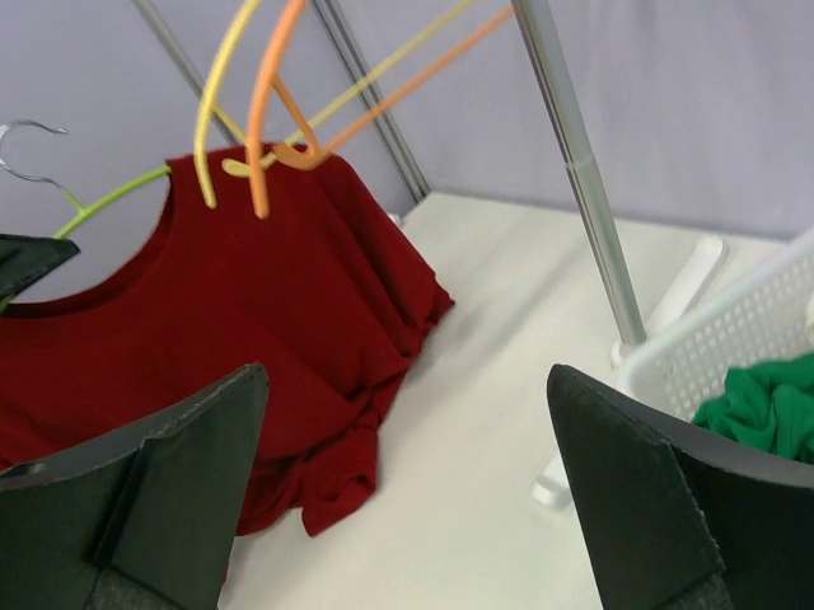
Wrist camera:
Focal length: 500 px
Is the white basket at (753, 323) closest to the right or left edge of the photo? -> Right.
If the green garment at (765, 409) were pushed to the right in the image, would it end up nearer the photo's centre? -> No.
